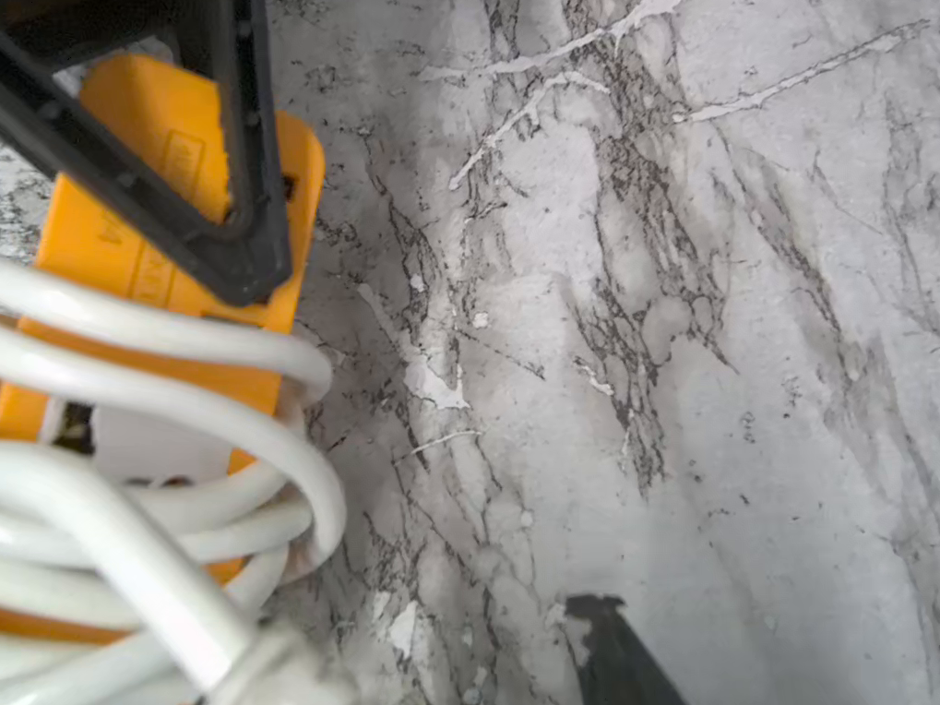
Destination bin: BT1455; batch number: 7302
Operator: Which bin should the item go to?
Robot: It should go to bin BT1455.
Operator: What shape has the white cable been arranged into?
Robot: Looped into a coil
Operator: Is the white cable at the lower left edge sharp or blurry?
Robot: Somewhat blurry
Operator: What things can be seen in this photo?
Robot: A coiled white cable, an orange object, dark gripper parts and a grey marble-patterned surface.
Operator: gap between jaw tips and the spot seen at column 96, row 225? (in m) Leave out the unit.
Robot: 0.100
